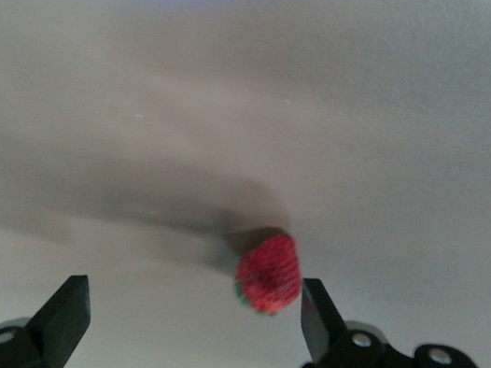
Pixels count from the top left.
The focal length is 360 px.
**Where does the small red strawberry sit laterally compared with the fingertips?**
3.3 cm to the right

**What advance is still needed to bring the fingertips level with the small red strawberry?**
0.6 cm

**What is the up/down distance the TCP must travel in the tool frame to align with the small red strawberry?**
0.2 cm up

